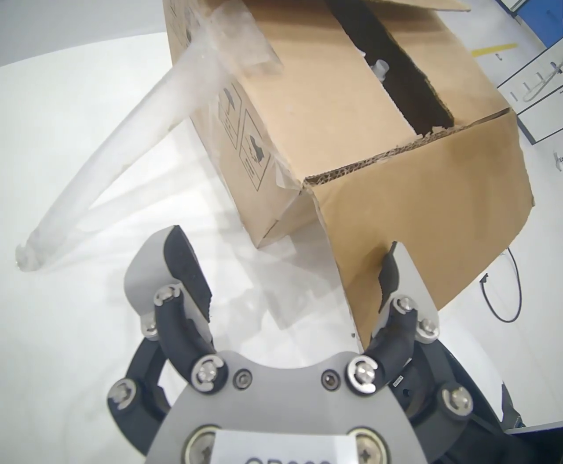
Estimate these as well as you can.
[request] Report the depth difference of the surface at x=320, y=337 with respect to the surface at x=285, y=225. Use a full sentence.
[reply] Measured from the camera, the surface at x=320, y=337 sits behind the surface at x=285, y=225 by 2.2 inches.
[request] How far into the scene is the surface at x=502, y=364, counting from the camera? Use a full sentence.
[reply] In this image, the depth of the surface at x=502, y=364 is roughly 43.8 inches.
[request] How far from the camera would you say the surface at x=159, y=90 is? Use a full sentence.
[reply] Along the camera's viewing axis, the surface at x=159, y=90 is 5.2 inches out.
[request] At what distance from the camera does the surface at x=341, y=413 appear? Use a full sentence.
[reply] The estimated depth of the surface at x=341, y=413 from the camera is 2.0 inches.
